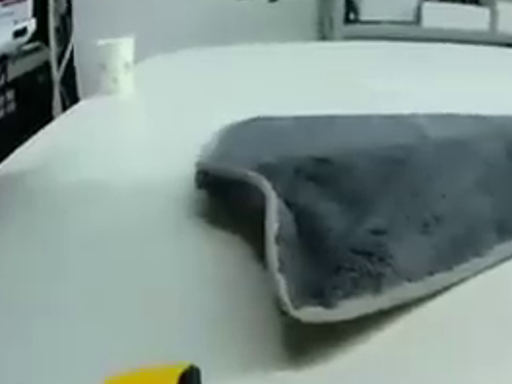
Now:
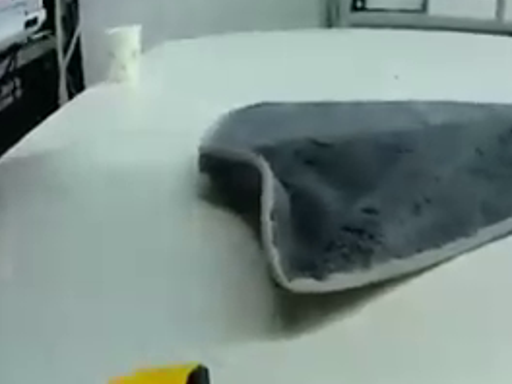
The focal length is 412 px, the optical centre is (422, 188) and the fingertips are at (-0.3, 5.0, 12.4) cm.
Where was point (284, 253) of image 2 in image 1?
[290, 280]
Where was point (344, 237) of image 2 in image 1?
[352, 260]
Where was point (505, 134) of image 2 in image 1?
[511, 147]
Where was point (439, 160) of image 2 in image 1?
[446, 175]
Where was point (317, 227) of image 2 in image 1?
[323, 250]
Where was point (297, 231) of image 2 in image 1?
[303, 255]
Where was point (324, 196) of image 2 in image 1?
[329, 216]
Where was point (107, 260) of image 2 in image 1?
[101, 283]
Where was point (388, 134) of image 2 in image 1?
[393, 149]
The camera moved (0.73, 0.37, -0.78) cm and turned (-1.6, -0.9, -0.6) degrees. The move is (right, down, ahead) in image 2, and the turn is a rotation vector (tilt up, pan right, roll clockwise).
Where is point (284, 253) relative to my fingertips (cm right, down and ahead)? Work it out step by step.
Same point in image 1: (290, 280)
Lens distortion: too large to triangulate
Depth ≈ 18.5 cm
Right of the camera ≈ -6.5 cm
Down from the camera ≈ 3.1 cm
Offset = (right, down, depth) − fingertips = (-6.5, 3.1, 18.5) − (-0.3, 5.0, 12.4) = (-6.2, -1.9, 6.1) cm
Between the fingers? no
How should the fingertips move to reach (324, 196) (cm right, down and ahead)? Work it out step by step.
Same point in image 1: (329, 216)
Lens distortion: too large to triangulate
Depth ≈ 23.1 cm
Right of the camera = (x − centre x) × depth / focal length = (324 − 422) × 23.1 / 412 = -5.5 cm
Down from the camera = (y − centre y) × depth / focal length = (196 − 188) × 23.1 / 412 = 0.4 cm
Offset = (right, down, depth) − fingertips = (-5.5, 0.4, 23.1) − (-0.3, 5.0, 12.4) = (-5.2, -4.6, 10.7) cm
Between the fingers? no
